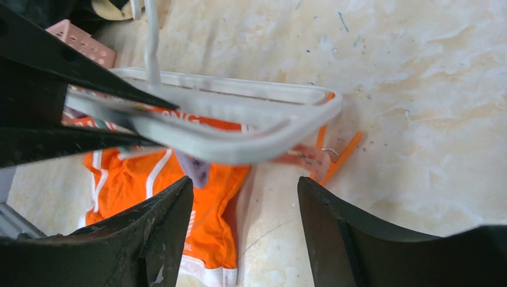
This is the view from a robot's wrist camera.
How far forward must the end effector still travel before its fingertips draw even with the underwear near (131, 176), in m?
0.101
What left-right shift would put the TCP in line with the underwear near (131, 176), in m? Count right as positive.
-0.151
